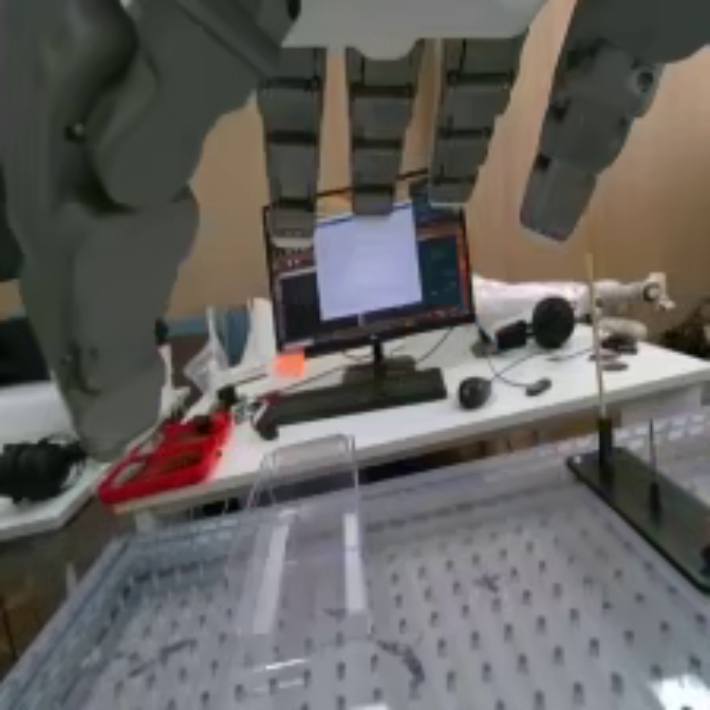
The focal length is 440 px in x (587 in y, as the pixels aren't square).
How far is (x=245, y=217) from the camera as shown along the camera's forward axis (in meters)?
2.70

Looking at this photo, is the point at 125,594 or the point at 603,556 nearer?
the point at 603,556

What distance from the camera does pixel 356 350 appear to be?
4.662 ft

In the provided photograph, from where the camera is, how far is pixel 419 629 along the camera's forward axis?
0.33 metres

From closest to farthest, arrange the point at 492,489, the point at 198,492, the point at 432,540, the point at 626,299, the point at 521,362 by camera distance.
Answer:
the point at 432,540, the point at 492,489, the point at 198,492, the point at 521,362, the point at 626,299

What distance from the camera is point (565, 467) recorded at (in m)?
0.48

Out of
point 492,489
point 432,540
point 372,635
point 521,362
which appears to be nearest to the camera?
point 372,635

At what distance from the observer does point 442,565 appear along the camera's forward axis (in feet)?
1.26

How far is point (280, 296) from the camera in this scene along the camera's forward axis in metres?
1.17

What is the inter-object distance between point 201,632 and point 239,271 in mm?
2503

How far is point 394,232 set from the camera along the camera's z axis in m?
1.14

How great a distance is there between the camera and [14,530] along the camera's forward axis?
2.567 ft

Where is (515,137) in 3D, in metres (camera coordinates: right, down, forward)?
(0.936, -0.979, 2.603)

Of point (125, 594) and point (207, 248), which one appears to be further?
point (207, 248)

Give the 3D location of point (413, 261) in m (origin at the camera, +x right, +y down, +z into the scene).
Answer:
(0.142, -0.182, 1.141)

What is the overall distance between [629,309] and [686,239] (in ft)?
1.58

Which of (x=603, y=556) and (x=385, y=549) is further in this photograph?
(x=385, y=549)

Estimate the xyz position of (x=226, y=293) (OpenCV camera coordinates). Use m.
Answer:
(-0.835, -0.285, 2.726)

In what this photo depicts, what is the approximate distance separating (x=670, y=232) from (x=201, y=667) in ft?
10.98

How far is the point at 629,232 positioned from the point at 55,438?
10.120 feet

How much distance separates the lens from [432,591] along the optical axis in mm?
358

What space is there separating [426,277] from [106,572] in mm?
872

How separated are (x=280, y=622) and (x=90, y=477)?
2.437 feet
